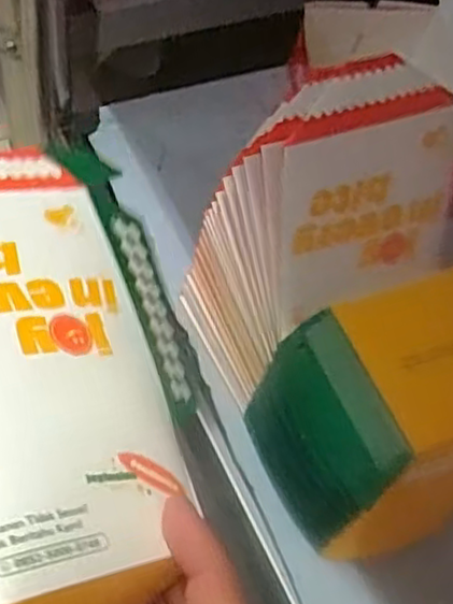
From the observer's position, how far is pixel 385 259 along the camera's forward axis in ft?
1.469

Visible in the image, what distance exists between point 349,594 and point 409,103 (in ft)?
0.901

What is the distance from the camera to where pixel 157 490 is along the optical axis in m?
0.245

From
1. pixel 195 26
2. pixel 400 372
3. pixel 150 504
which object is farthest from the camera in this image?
pixel 195 26

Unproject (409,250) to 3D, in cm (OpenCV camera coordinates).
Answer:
(10.1, -2.5, 45.4)

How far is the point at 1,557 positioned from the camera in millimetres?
191

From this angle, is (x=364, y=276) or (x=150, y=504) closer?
(x=150, y=504)

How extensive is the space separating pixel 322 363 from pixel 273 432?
0.230 ft

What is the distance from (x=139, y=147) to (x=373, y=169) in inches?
11.62

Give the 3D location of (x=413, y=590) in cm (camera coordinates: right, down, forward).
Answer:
(11.7, 17.9, 44.9)

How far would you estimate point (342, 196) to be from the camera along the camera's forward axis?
415 millimetres

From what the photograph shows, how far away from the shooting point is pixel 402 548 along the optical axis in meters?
0.456

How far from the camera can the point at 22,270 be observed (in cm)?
26.5

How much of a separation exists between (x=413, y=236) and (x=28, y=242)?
249 mm

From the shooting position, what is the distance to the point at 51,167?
1.040 ft

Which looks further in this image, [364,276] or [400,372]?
[364,276]

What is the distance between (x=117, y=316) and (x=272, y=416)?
0.190m

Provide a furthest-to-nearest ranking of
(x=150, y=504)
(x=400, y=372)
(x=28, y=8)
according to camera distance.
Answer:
1. (x=28, y=8)
2. (x=400, y=372)
3. (x=150, y=504)

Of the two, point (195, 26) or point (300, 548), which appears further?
point (195, 26)

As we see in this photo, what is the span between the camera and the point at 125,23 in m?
0.770

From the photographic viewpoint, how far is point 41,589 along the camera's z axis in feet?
0.632

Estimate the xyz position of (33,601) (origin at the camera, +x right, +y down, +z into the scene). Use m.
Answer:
(-0.054, 0.084, 0.190)

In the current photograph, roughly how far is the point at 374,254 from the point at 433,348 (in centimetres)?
7.3
